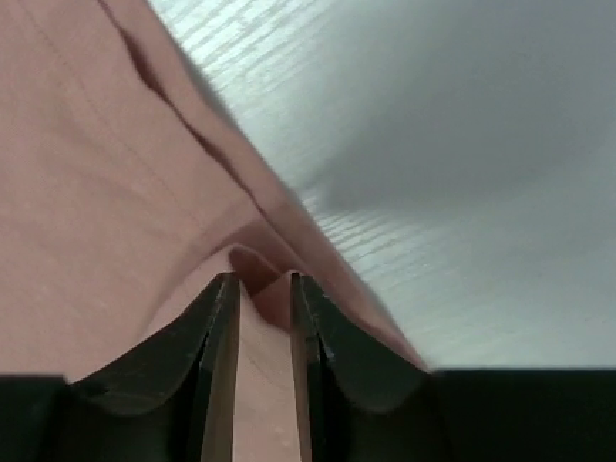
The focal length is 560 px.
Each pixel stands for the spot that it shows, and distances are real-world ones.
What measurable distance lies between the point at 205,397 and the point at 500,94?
0.11 metres

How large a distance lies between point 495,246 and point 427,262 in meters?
0.02

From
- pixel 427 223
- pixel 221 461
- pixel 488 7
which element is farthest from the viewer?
pixel 427 223

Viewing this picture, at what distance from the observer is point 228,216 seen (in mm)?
173

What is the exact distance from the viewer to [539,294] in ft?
0.56

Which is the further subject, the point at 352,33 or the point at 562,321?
the point at 562,321

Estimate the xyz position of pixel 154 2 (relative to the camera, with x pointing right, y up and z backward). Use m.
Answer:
(-0.041, 0.061, -0.145)

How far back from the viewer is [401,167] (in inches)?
6.20

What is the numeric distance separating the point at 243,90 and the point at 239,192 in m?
0.03

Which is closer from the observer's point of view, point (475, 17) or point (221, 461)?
point (221, 461)

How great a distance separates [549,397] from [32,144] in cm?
17.4

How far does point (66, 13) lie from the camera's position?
0.15 m

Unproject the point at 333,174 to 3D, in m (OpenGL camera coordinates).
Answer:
(0.007, 0.016, -0.161)

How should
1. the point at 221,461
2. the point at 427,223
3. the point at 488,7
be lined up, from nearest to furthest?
the point at 221,461, the point at 488,7, the point at 427,223

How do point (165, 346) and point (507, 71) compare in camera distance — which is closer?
point (165, 346)

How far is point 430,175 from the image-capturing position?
15.7 cm

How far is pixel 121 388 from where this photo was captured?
0.07m

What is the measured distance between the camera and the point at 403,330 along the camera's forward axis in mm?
184

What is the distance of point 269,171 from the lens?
0.16 metres

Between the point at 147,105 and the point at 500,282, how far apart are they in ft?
0.38

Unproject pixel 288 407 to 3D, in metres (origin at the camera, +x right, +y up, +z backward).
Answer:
(-0.007, -0.062, -0.201)

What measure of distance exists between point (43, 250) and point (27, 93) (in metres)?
0.06

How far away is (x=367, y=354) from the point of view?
9.0cm
